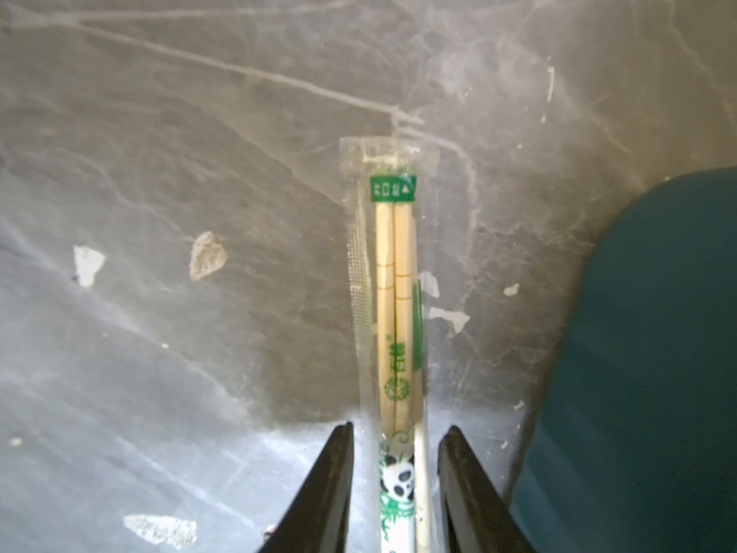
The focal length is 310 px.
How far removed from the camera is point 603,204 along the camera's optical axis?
0.328 ft

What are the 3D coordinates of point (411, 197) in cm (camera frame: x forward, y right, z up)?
(8.3, 1.2, 2.0)

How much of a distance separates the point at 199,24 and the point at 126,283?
66 millimetres

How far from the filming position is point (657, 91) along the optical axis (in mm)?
93

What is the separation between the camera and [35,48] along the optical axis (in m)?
0.08

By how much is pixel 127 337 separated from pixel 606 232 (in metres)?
0.15

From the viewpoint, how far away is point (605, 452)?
7.6cm

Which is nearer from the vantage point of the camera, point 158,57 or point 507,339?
point 158,57

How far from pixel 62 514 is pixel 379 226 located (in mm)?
128

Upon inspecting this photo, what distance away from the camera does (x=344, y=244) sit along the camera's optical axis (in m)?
0.09

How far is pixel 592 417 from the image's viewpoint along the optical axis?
82 millimetres

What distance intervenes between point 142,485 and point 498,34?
0.17 metres

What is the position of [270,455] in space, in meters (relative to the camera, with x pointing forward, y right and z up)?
(0.107, -0.032, -0.056)

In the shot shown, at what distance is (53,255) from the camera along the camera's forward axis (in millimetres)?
86

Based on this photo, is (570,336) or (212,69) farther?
(570,336)

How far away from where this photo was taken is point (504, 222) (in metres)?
0.10

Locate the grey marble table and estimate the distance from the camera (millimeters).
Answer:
[137,191], 85 millimeters
